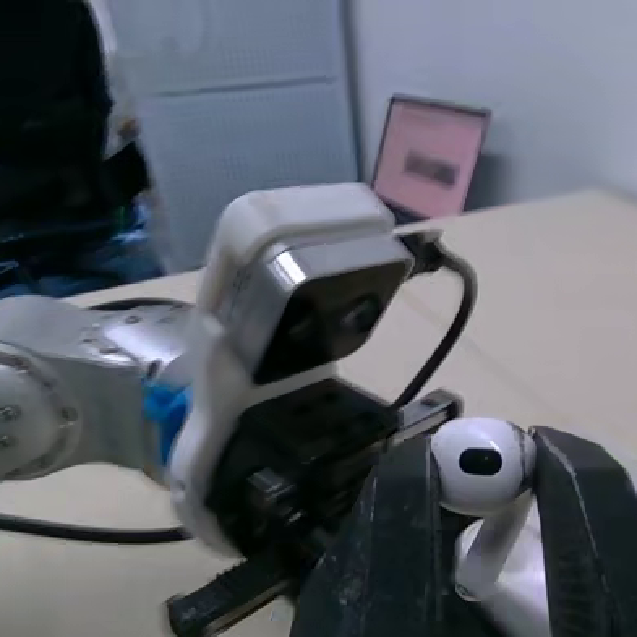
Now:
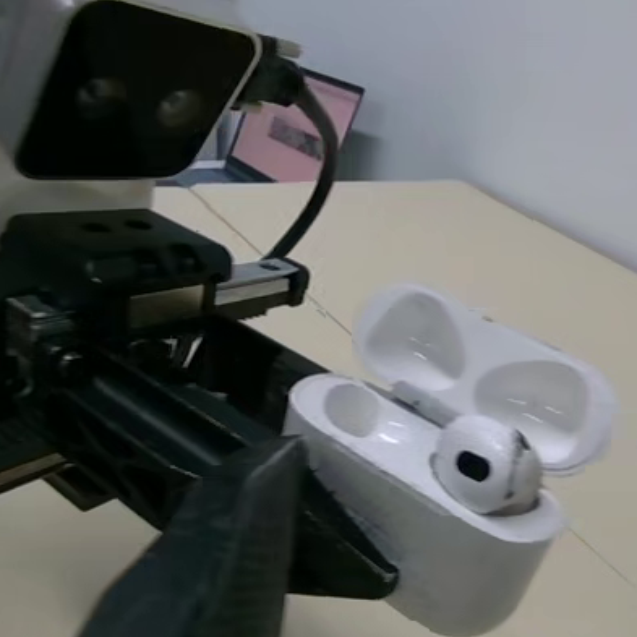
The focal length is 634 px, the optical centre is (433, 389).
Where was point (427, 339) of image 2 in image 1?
hidden
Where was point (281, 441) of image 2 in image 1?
on the gripper
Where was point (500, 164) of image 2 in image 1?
[635, 166]
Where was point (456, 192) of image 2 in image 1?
[592, 201]
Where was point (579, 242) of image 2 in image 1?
out of view
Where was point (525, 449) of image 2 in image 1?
moved
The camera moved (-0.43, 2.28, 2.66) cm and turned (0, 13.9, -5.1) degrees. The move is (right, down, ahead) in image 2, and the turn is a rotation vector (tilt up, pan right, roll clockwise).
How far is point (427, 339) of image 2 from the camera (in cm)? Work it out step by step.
Same point in image 1: hidden, so can't triangulate
Depth by eye ≈ 12.6 cm
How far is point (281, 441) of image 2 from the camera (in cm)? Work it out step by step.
Same point in image 1: it moves with the camera, so can't triangulate
Depth by eye ≈ 9.4 cm
